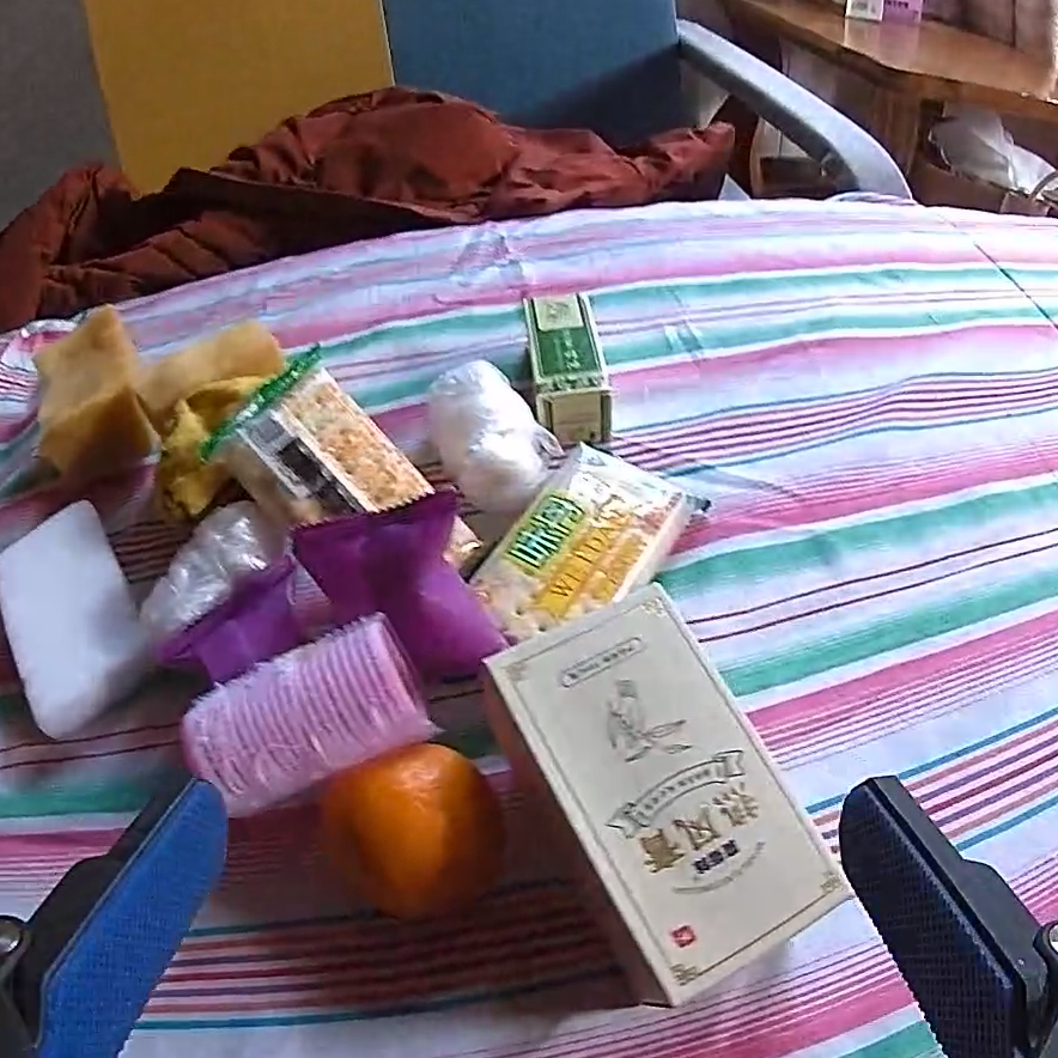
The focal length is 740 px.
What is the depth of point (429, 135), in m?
0.499
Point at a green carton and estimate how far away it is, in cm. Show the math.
Position in the image: (564, 356)
Opposite edges: (530, 373), (606, 367)
Apparent span = √((606 - 530)² + (373 - 367)²) = 76 px
Actual span ≈ 3.2 cm
Depth = focal length × actual span / apparent span = 740 × 3.2 / 76 = 31.2 cm
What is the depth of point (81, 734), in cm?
24.0
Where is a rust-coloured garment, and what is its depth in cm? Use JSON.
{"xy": [344, 175], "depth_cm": 49.8}
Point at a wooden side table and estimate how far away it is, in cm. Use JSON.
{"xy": [907, 48], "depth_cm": 73.7}
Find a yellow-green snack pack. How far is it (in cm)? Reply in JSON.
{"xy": [577, 541], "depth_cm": 26.2}
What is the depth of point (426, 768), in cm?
18.7
